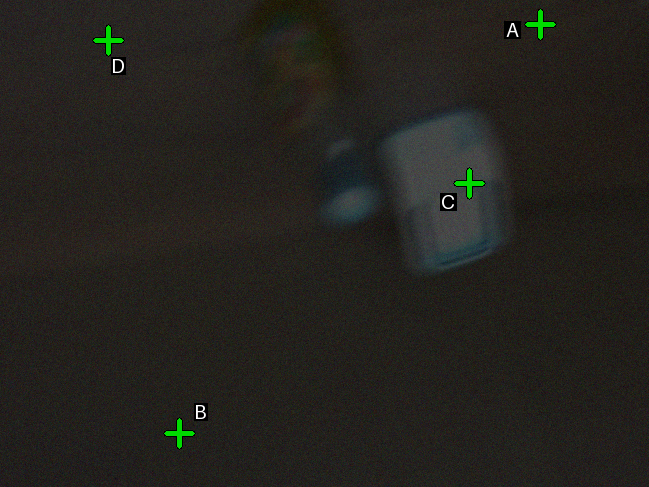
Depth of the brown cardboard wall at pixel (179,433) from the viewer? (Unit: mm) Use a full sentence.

The camera is separated from the brown cardboard wall at pixel (179,433) by 579 millimetres.

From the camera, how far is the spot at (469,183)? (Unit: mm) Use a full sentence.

The scene depth at the spot at (469,183) is 579 millimetres.

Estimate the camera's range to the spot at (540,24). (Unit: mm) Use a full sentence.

The distance between the camera and the spot at (540,24) comes out to 528 millimetres.

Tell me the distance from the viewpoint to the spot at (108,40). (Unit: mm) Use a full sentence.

The distance from the camera to the spot at (108,40) is 436 millimetres.

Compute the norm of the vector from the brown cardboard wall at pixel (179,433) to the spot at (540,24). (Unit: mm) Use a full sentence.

Going straight from the brown cardboard wall at pixel (179,433) to the spot at (540,24) covers 446 millimetres.

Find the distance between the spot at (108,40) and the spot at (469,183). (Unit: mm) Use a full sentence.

The vector from the spot at (108,40) to the spot at (469,183) has a length of 310 millimetres.

